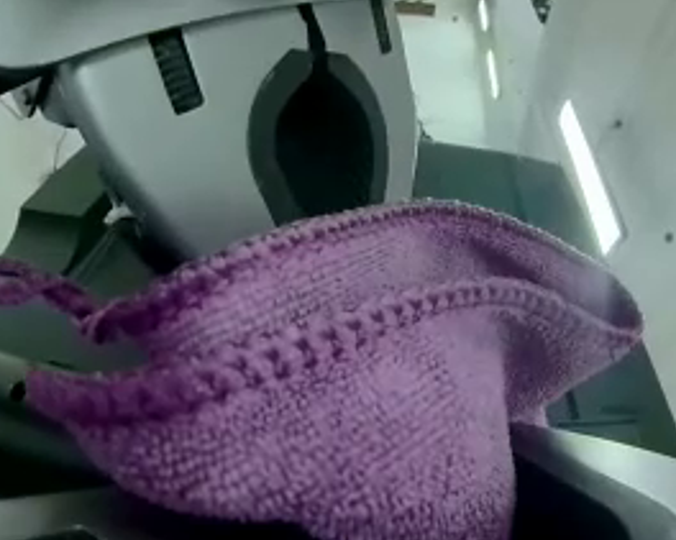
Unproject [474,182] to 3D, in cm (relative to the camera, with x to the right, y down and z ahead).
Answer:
(17.6, -11.4, 47.6)

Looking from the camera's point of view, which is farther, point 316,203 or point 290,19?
point 316,203

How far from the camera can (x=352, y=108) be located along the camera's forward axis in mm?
97

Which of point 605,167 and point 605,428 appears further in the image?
point 605,167

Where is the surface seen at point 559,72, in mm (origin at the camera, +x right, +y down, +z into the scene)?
(1932, -1817, 2828)

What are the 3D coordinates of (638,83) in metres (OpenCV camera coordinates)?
(1.788, -1.157, 1.707)

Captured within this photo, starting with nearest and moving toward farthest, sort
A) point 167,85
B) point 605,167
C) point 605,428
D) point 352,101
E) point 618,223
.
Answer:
point 167,85, point 352,101, point 605,428, point 618,223, point 605,167

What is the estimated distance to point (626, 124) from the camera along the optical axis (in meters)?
1.908

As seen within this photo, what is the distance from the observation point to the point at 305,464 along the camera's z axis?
0.072 m

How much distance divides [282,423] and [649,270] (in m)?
2.450

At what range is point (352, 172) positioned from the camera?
107 mm

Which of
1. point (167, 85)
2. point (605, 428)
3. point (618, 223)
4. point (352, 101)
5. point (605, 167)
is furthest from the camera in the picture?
point (605, 167)

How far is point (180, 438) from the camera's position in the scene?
7.1cm

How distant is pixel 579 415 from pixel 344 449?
0.893ft

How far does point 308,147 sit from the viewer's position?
0.104 m

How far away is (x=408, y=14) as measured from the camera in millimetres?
4724

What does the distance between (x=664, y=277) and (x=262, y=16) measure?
2.349 metres

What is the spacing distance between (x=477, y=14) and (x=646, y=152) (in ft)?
13.591

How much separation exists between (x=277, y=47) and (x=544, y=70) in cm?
391.8

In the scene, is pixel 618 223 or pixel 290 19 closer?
pixel 290 19

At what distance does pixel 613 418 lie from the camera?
0.257 meters

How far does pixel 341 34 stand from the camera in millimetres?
86

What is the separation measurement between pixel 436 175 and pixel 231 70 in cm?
44.9
